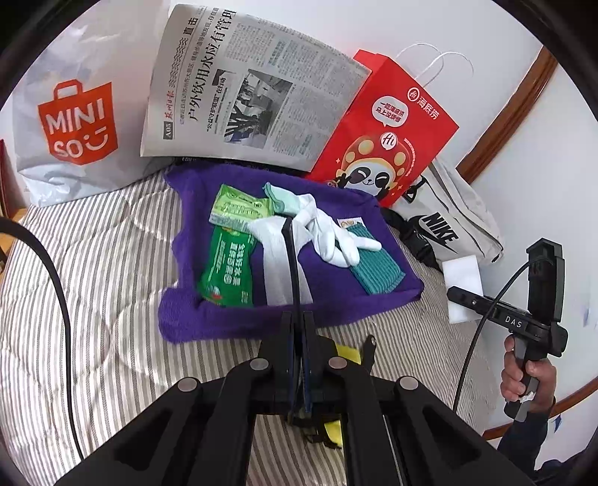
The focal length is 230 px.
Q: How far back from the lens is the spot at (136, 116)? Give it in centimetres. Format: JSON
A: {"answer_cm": 15.2}
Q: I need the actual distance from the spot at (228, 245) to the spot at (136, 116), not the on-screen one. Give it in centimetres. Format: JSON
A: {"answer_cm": 17.7}
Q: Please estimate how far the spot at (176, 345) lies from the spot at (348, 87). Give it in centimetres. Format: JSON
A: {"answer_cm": 36.8}
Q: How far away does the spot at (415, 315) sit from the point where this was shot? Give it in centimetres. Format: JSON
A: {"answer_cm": 34.0}
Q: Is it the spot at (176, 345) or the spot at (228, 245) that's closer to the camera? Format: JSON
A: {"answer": "spot at (176, 345)"}
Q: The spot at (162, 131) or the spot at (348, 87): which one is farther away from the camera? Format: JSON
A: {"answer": "spot at (348, 87)"}
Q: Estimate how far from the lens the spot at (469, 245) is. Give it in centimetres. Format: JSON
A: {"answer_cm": 42.0}
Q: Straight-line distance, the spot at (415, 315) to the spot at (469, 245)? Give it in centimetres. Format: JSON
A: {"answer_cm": 25.2}
